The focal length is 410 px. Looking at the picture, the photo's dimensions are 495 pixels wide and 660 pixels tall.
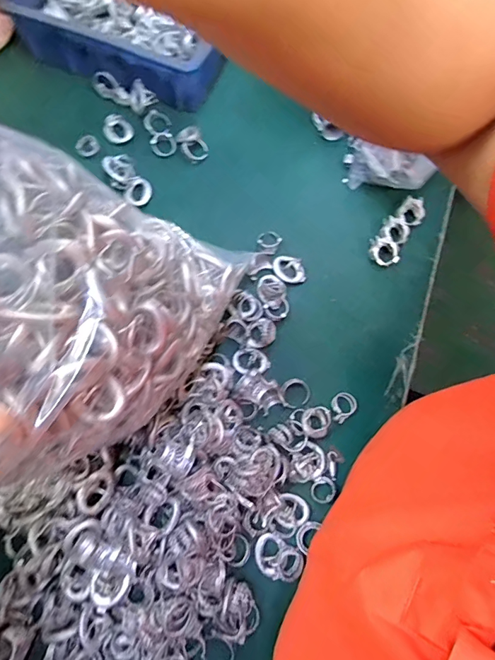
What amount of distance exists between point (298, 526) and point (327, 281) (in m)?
0.245

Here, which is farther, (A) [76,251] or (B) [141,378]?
(B) [141,378]

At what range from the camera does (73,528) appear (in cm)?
33.3

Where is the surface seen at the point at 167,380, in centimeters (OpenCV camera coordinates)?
(-5.3, 3.4, 27.3)

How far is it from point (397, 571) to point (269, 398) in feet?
0.672

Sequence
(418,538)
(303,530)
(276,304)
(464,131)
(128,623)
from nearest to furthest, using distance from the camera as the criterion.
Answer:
(464,131)
(418,538)
(128,623)
(303,530)
(276,304)

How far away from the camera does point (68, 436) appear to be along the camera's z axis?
232 mm

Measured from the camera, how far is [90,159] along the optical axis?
479 millimetres

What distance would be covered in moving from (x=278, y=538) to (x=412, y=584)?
0.604 feet

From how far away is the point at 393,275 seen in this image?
44.6cm

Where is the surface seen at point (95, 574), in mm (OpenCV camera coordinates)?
(-119, 192, 322)

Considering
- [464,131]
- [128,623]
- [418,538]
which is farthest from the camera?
[128,623]

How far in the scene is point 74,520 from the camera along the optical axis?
33.0cm

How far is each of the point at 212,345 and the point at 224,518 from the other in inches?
6.09

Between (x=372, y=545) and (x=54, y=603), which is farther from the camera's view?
(x=54, y=603)

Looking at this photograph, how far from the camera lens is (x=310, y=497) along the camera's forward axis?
15.10 inches

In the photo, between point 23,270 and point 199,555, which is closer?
point 23,270

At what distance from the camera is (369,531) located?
246 millimetres

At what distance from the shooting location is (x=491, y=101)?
0.572ft

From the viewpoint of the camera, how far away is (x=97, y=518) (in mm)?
336

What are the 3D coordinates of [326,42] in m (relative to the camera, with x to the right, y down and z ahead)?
(0.026, -0.095, 0.136)

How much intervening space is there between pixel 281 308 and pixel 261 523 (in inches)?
8.16

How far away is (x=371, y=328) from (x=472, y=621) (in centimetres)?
28.9
